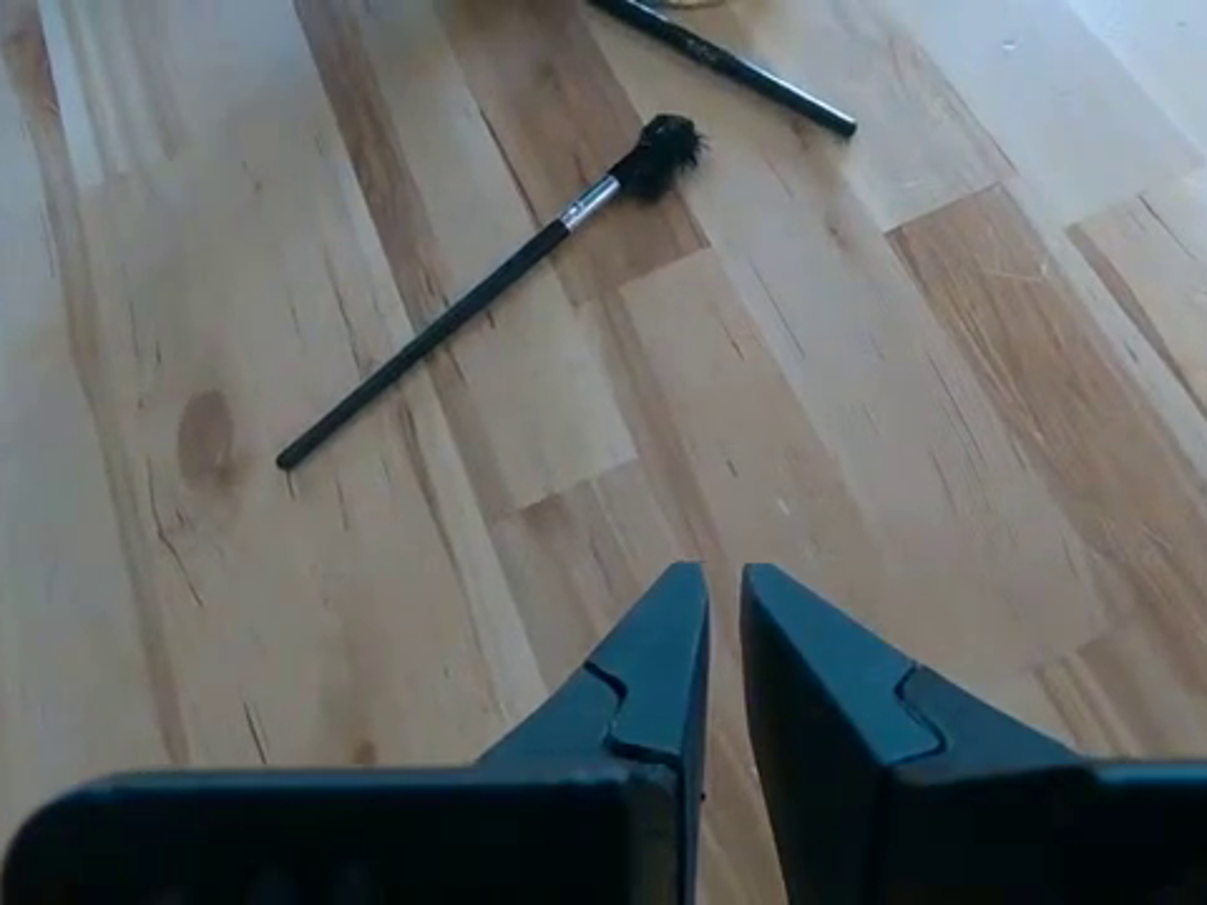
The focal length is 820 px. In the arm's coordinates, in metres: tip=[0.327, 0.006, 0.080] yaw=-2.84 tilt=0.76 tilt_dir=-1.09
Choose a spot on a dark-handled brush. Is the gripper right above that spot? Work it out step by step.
Dark-handled brush: at (660, 159)
Where the gripper would land: (762, 675)
Offset right in the picture ~ -0.022 m
Offset up in the picture ~ 0.145 m
Picture right, in the arm's axes = (cos(yaw), sin(yaw)) = (cos(-2.84), sin(-2.84)) = (-0.955, -0.297)
Picture up, in the arm's axes = (-sin(yaw), cos(yaw)) = (0.297, -0.955)
Move = offset right * picture right + offset up * picture up = -0.022 * (-0.955, -0.297) + 0.145 * (0.297, -0.955) = (0.064, -0.132) m
New position = tip + move = (0.327, 0.006) + (0.064, -0.132) = (0.391, -0.126) m
Distance to move = sqrt(0.064**2 + (-0.132)**2) = 0.147 m
Lined up (within 0.02 m)? 0.147 >= 0.02, so no
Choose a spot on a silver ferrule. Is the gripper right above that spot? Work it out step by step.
Silver ferrule: at (604, 189)
Where the gripper would land: (762, 675)
Offset right in the picture ~ -0.038 m
Offset up in the picture ~ 0.137 m
Picture right, in the arm's axes = (cos(yaw), sin(yaw)) = (cos(-2.84), sin(-2.84)) = (-0.955, -0.297)
Picture up, in the arm's axes = (-sin(yaw), cos(yaw)) = (0.297, -0.955)
Move = offset right * picture right + offset up * picture up = -0.038 * (-0.955, -0.297) + 0.137 * (0.297, -0.955) = (0.077, -0.120) m
New position = tip + move = (0.327, 0.006) + (0.077, -0.120) = (0.404, -0.114) m
Distance to move = sqrt(0.077**2 + (-0.120)**2) = 0.143 m
Lined up (within 0.02 m)? 0.143 >= 0.02, so no
